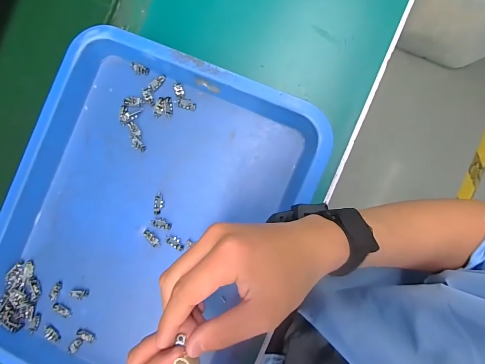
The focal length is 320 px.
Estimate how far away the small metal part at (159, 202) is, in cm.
40.1
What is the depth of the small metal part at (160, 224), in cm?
39.8
